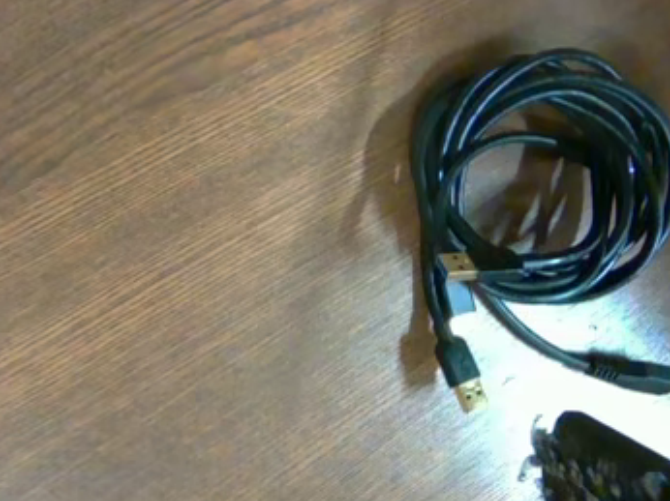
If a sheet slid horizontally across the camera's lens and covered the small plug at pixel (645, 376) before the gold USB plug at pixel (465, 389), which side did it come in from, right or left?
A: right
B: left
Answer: A
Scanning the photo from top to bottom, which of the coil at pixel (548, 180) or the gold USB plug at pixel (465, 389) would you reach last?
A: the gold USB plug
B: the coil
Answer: A
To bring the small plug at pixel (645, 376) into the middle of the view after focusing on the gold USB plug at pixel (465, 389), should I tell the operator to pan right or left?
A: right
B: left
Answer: A
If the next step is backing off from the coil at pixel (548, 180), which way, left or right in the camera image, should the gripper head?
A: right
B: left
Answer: B
